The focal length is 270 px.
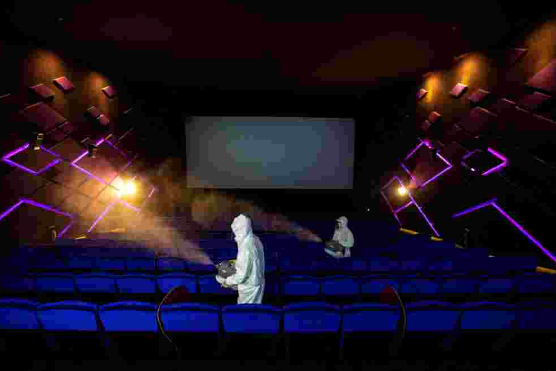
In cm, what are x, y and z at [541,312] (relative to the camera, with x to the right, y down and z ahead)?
(262, 127, 261)

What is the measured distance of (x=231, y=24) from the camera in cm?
468

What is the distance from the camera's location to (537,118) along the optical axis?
4.63 m

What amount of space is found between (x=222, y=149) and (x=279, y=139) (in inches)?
94.9

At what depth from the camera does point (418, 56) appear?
6.16 metres

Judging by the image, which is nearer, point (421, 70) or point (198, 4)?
point (198, 4)

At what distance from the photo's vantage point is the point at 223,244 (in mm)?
5935

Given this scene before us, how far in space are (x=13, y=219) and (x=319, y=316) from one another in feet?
20.0

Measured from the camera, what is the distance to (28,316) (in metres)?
2.54

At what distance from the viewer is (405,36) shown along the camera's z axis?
5055 mm

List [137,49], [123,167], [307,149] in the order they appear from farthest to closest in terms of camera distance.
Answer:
[307,149], [123,167], [137,49]

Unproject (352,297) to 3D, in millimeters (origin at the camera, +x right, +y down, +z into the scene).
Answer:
(1018, 1530, 3593)

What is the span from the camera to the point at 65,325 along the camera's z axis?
2.58 metres

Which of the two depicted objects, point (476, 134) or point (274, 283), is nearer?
point (274, 283)

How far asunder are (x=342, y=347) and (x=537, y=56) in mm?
5901

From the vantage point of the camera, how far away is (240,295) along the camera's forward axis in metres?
3.17

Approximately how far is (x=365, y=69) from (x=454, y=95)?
230cm

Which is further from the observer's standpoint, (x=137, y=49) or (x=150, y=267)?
(x=137, y=49)

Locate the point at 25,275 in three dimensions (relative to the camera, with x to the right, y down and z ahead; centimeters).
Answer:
(-329, 118, 349)

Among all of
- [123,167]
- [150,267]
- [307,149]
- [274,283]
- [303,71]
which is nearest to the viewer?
[274,283]

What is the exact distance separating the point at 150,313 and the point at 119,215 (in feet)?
23.5

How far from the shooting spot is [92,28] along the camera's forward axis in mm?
4977

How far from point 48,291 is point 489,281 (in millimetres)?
5845
